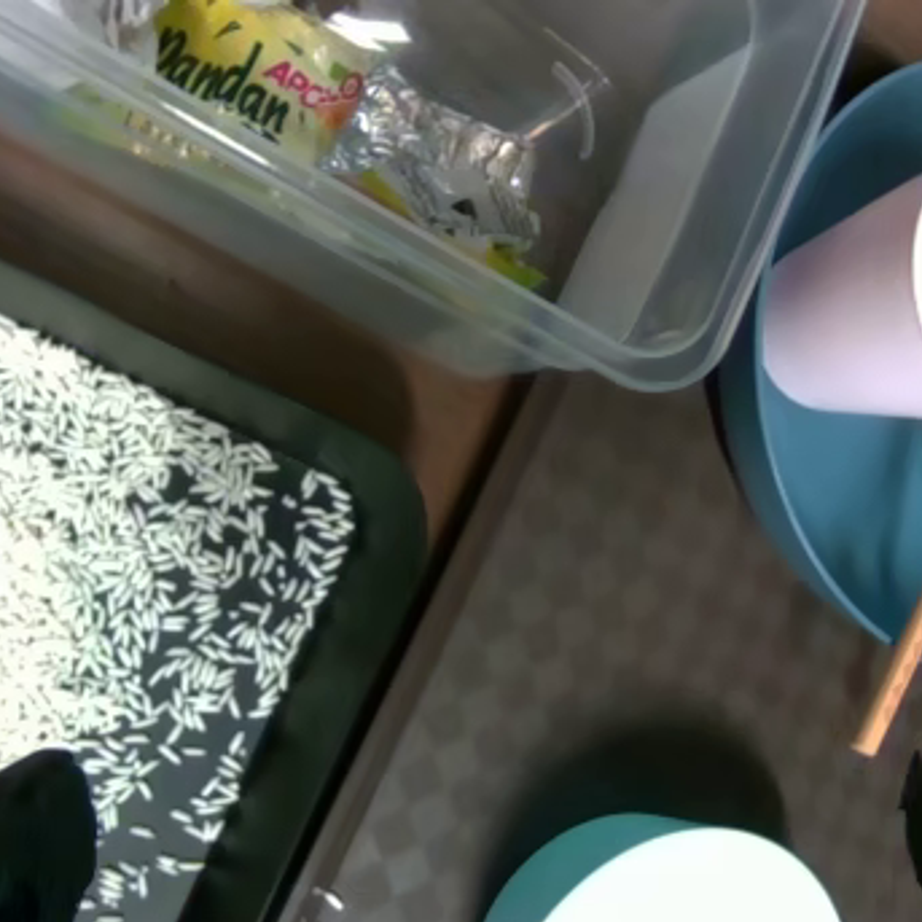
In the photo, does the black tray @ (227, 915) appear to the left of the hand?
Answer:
Yes.
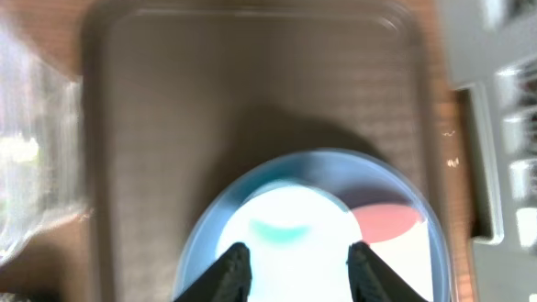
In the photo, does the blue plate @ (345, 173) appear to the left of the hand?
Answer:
No.
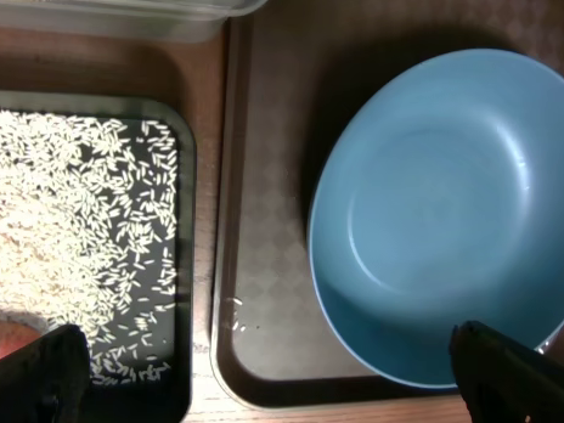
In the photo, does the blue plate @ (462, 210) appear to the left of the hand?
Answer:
No.
